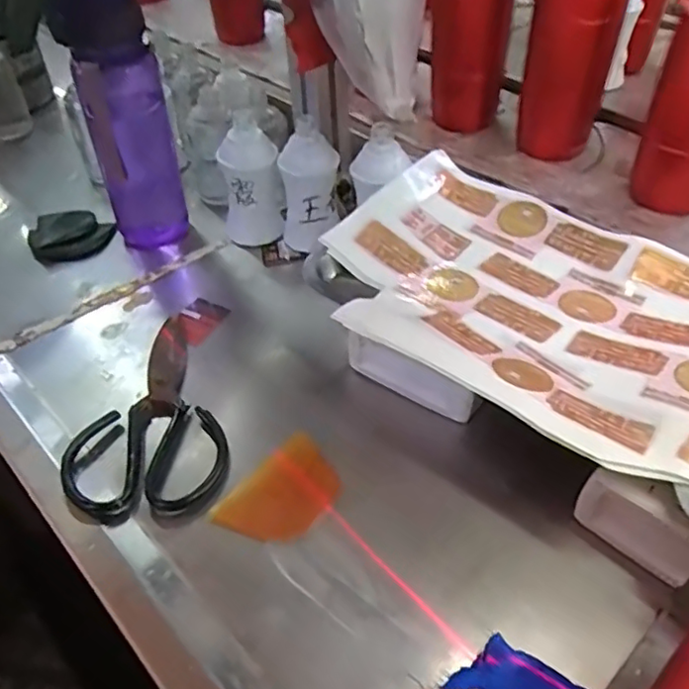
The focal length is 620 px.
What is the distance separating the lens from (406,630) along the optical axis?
0.342 metres

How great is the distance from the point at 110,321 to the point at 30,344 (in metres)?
0.064

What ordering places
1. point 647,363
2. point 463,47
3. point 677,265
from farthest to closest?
1. point 463,47
2. point 677,265
3. point 647,363

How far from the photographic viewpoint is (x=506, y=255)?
507 millimetres

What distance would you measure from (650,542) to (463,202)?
0.315m

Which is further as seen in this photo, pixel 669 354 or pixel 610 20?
pixel 610 20

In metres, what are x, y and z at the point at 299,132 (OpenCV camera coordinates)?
(-0.039, -0.181, 0.543)

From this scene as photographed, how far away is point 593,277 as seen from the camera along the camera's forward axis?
0.484m

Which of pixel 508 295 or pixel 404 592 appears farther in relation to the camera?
pixel 508 295

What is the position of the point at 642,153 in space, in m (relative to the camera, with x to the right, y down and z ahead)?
(0.270, -0.171, 0.576)

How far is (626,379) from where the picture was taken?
1.289 ft

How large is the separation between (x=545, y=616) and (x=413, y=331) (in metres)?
0.194

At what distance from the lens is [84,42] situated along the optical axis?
0.485m

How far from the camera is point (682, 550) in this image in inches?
12.83

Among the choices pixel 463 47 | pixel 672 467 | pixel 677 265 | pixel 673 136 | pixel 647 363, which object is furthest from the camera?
pixel 463 47

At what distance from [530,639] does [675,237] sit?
1.242ft

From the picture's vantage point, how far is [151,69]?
1.715 feet

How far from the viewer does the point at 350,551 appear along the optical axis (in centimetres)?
36.7

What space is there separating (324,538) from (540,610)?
0.134m

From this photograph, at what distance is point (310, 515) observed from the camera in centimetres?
38.0

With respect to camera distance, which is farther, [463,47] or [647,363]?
[463,47]

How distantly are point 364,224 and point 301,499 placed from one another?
0.766 feet

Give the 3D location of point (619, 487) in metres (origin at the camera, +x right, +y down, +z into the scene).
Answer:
(0.156, 0.081, 0.347)
